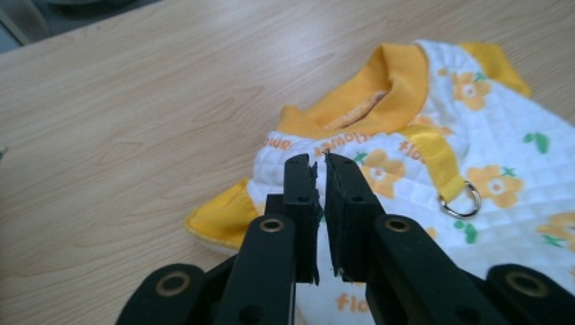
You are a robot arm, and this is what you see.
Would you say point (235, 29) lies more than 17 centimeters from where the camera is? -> yes
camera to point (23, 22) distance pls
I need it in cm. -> 106.8 centimeters
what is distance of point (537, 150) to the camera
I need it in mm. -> 171 millimeters
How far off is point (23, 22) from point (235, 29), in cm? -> 126.3 centimeters
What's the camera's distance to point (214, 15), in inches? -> 11.7 inches
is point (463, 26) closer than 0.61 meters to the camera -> yes
